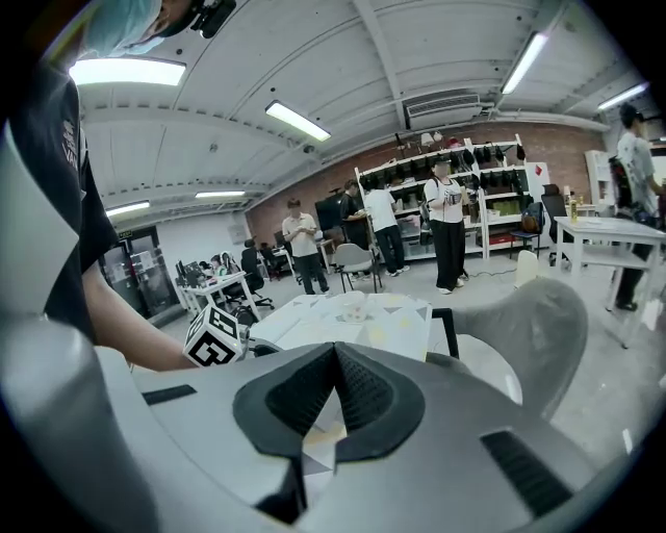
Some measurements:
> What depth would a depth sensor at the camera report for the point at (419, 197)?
approx. 237 cm
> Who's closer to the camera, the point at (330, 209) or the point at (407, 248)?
the point at (407, 248)
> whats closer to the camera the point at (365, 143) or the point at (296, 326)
the point at (296, 326)
